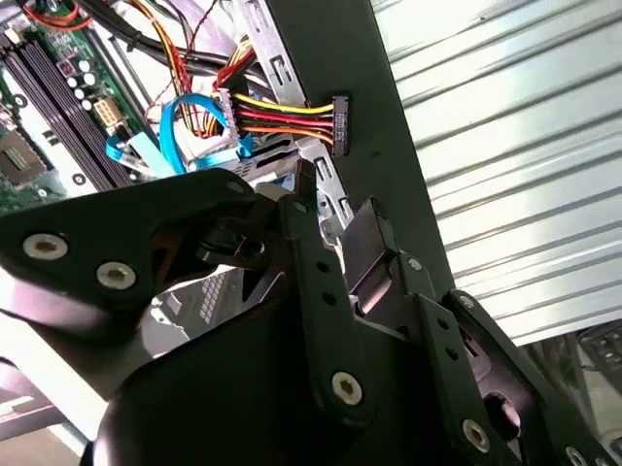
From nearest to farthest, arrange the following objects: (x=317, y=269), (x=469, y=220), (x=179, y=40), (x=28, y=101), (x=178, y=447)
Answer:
(x=178, y=447) < (x=317, y=269) < (x=179, y=40) < (x=28, y=101) < (x=469, y=220)

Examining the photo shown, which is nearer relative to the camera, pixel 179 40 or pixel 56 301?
pixel 56 301

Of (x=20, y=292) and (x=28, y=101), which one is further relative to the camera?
(x=28, y=101)

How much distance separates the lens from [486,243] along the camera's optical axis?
0.402 metres

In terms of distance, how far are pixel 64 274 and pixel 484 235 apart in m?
0.403

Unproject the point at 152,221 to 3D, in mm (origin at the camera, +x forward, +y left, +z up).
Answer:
(83, 34, 2)

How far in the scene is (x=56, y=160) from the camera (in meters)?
0.339

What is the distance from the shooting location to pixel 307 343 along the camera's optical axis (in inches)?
2.79

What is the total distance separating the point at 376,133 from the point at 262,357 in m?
0.123

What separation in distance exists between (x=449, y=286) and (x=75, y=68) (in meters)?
0.316

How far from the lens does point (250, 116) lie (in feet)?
0.538

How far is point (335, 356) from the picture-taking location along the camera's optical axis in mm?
70

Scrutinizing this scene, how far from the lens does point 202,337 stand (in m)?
0.071

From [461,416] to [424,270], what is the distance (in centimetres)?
5.7

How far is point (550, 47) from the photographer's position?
307 millimetres

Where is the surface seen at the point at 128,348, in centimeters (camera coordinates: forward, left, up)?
(7.0, 3.3, -2.2)

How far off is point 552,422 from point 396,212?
0.115 m

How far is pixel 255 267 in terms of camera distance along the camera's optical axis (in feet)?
0.361

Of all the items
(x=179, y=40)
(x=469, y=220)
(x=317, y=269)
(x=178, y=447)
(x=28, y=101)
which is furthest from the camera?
(x=469, y=220)

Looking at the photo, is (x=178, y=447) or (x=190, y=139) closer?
(x=178, y=447)

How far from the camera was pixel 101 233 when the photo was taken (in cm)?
7.4

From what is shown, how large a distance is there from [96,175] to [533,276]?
45.3cm

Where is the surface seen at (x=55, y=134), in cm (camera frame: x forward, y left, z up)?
(32.2, 21.5, 8.2)
